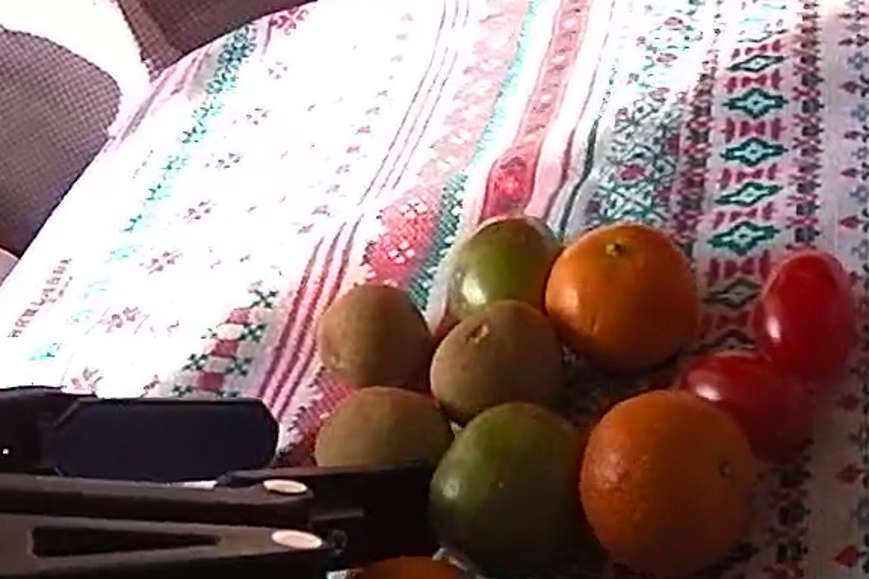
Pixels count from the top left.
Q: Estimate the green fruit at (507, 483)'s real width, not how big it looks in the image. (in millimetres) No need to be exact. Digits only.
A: 27
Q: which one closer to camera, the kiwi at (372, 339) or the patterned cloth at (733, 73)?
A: kiwi
